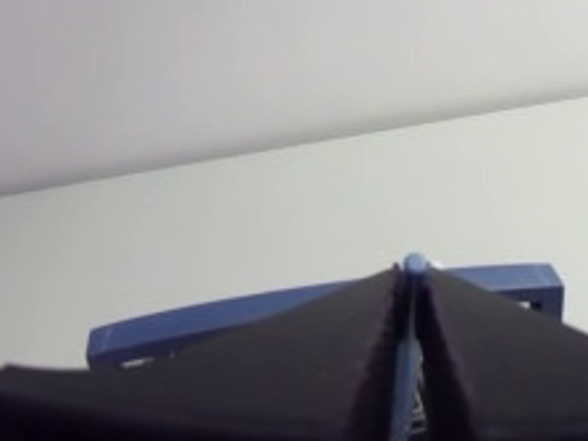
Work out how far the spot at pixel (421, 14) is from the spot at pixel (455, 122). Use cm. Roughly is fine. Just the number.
16
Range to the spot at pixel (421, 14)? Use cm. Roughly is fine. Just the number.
70
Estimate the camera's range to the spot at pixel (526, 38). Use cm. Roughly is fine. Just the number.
74
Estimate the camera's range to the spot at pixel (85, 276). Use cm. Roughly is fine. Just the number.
59
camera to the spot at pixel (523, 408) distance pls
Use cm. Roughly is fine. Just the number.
5
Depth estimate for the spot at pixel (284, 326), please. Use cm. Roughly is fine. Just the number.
7
